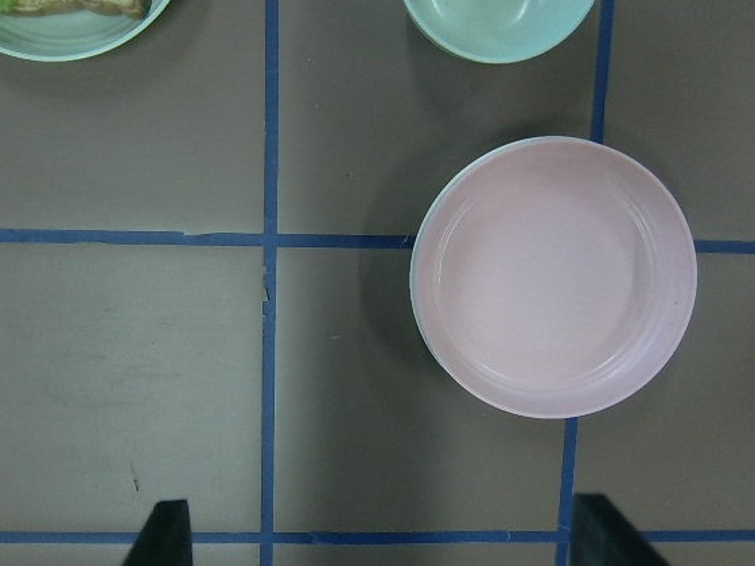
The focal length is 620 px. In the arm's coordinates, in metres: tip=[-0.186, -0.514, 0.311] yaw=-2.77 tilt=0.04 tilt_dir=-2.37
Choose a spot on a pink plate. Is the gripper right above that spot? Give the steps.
Pink plate: pixel (556, 274)
Spot straight below the gripper: (330, 322)
Gap right in the image ≈ 0.171 m
Gap up in the image ≈ 0.034 m
Image right, in the arm's axes = (cos(yaw), sin(yaw)) = (cos(-2.77), sin(-2.77)) = (-0.932, -0.363)
Image up, in the arm's axes = (-sin(yaw), cos(yaw)) = (0.363, -0.932)
Move = gap right × image right + gap up × image up = 0.171 × (-0.932, -0.363) + 0.034 × (0.363, -0.932) = (-0.147, -0.094) m
Goal = tip + move = (-0.186, -0.514) + (-0.147, -0.094) = (-0.333, -0.608) m
Distance to move = √((-0.147)² + (-0.094)²) = 0.174 m
Lined up (within 0.02 m)? 0.174 ≥ 0.02, so no
